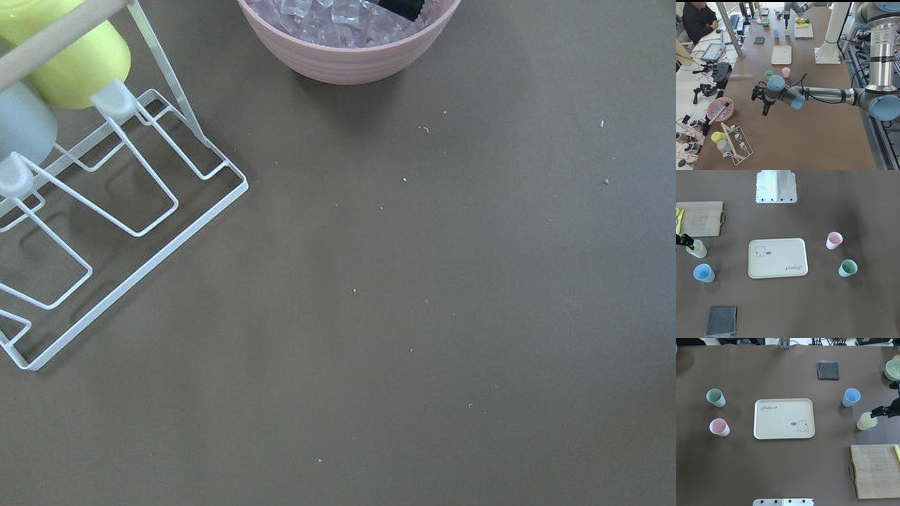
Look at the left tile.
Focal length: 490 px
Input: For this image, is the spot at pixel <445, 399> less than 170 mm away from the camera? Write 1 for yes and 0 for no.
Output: 0
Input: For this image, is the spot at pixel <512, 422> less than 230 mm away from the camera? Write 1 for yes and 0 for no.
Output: 0
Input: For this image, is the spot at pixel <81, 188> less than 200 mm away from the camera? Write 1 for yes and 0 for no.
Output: 0
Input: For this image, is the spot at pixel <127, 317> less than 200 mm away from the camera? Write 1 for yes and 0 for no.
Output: 0
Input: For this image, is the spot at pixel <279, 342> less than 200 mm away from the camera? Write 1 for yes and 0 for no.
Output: 0
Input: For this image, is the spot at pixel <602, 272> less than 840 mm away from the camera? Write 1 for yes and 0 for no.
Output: 1
